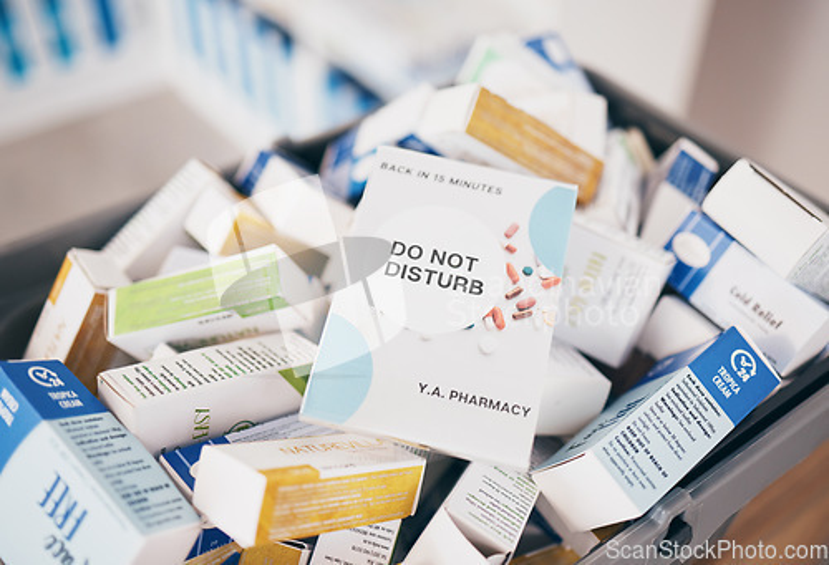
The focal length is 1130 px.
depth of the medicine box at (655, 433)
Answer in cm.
Around 50.4 cm.
